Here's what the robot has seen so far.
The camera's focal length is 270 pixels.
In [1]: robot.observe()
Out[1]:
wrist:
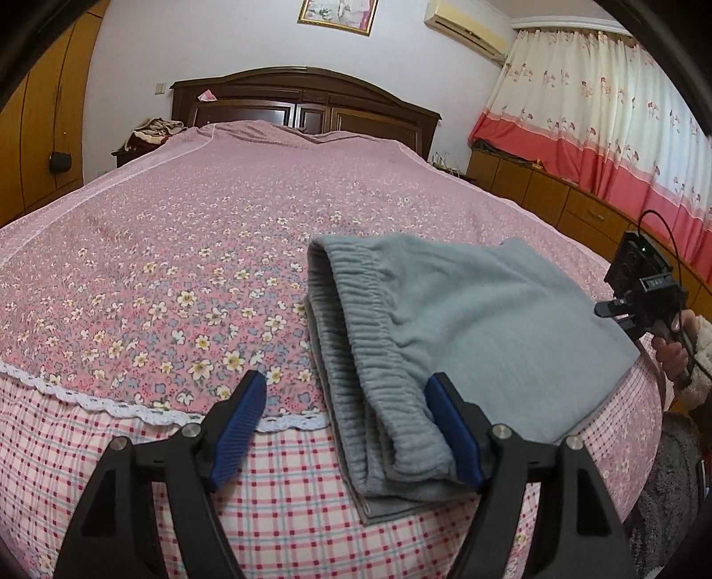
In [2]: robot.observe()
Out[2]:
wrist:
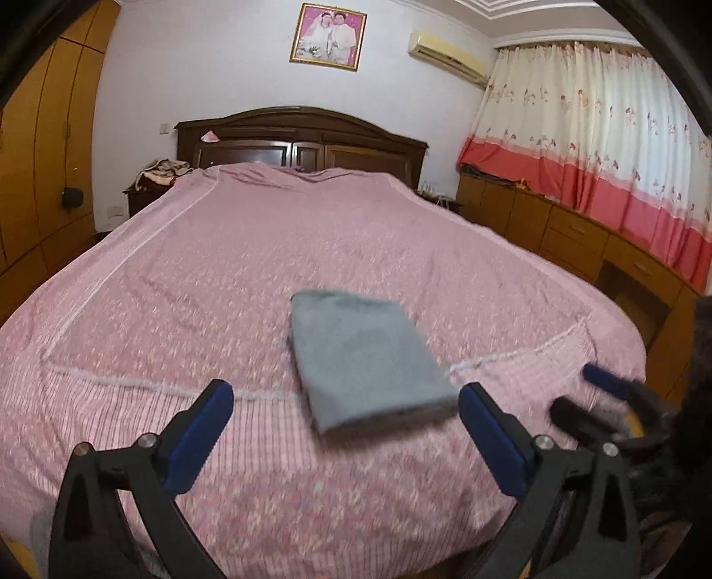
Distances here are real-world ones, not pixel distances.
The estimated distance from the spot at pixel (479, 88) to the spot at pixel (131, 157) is 3.69 m.
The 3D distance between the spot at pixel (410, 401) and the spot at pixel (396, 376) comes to 0.03 m.
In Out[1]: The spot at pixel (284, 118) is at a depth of 1.76 m.
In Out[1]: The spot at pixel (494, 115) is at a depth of 1.95 m.
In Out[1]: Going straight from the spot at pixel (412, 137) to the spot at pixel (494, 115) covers 0.99 m.
